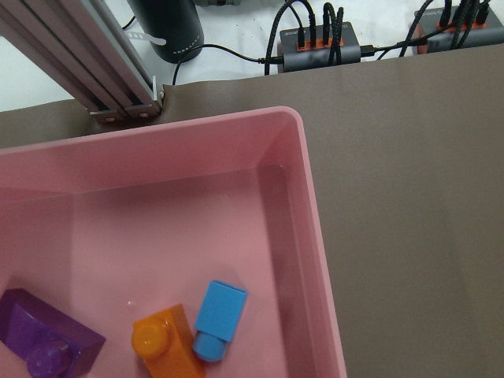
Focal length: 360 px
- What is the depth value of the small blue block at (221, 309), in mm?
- 285 mm
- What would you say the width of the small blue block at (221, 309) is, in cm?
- 3.1 cm
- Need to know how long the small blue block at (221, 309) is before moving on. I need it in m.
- 0.059 m
